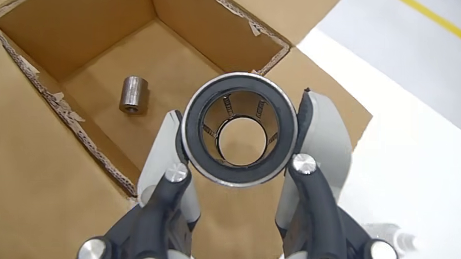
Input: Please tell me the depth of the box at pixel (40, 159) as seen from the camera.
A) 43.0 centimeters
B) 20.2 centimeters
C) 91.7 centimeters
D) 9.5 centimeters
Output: B
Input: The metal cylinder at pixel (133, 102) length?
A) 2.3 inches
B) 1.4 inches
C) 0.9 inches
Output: A
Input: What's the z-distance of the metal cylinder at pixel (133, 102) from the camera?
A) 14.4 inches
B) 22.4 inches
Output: A
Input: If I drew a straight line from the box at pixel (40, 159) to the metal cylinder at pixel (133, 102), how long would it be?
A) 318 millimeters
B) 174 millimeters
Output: B
